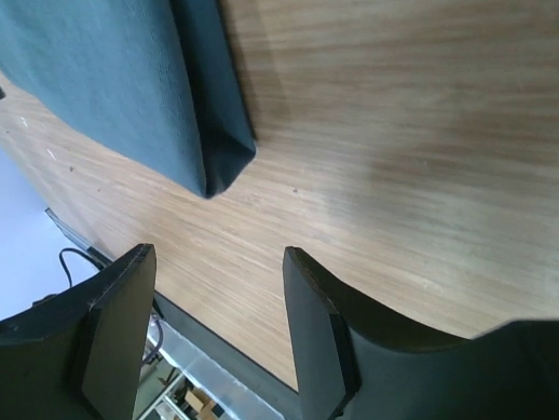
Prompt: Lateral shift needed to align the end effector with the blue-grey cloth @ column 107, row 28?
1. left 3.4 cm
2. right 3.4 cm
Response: 1.

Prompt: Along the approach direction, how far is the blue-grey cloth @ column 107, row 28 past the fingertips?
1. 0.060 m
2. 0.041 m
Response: 2.

